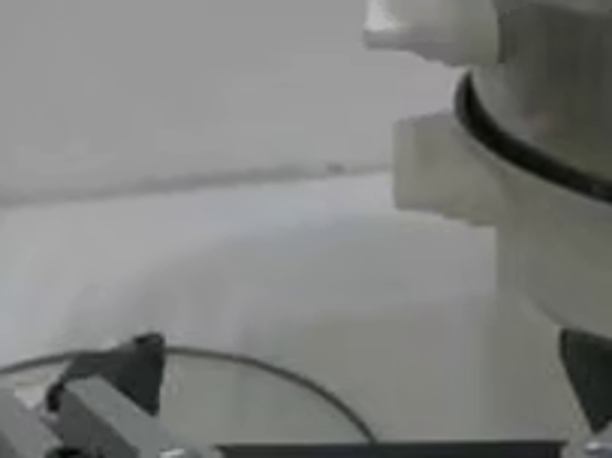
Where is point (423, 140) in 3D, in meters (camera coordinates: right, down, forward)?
(0.047, -0.036, 0.395)

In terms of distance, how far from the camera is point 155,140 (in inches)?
28.68

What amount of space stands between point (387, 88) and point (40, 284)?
275 mm

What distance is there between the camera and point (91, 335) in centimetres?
55.4

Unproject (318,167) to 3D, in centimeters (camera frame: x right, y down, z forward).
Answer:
(0.9, -4.7, 73.5)

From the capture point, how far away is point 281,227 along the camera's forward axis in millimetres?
655

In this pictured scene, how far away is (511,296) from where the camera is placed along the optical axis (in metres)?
0.38

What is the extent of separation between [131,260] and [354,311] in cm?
16.4

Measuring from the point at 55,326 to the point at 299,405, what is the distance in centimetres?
17.1

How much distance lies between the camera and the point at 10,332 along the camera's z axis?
565 mm

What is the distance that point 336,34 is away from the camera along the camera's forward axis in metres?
0.69

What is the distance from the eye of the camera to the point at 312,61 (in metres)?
0.70

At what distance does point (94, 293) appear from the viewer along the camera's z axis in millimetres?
597

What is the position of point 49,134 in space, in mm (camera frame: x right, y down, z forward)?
(-189, -71, 727)

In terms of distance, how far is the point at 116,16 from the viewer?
690 millimetres
